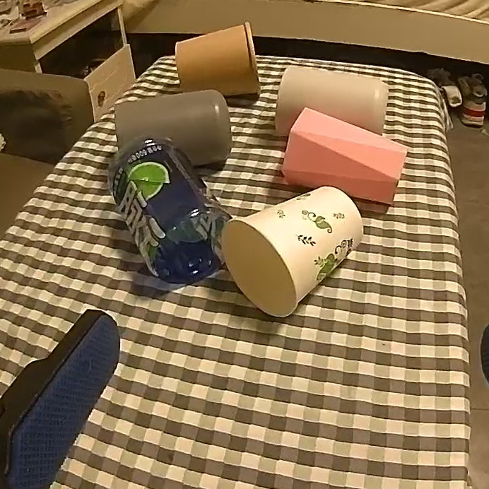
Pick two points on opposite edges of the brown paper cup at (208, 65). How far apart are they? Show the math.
Actual size ~ 9.1 cm
Endpoints: (176, 71), (256, 58)
Size in pixels = sqrt((256 - 176)**2 + (71 - 58)**2) = 81 px
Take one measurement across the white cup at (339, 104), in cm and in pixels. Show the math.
Actual size ~ 10.4 cm
Endpoints: (277, 99), (386, 108)
Size in pixels = sqrt((386 - 277)**2 + (108 - 99)**2) = 109 px
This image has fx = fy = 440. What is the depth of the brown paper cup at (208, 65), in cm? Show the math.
Depth = focal length * actual size / size in pixels = 440 * 9.1 / 81 = 49.4 cm
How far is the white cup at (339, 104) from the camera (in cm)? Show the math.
Depth = focal length * actual size / size in pixels = 440 * 10.4 / 109 = 42.0 cm
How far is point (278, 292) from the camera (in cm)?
27.1
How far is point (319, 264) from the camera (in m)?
0.272
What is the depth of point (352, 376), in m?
0.258
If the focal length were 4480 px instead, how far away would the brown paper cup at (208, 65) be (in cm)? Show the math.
Depth = focal length * actual size / size in pixels = 4480 * 9.1 / 81 = 503.3 cm
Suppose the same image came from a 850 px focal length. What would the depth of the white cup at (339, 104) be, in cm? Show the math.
Depth = focal length * actual size / size in pixels = 850 * 10.4 / 109 = 81.1 cm
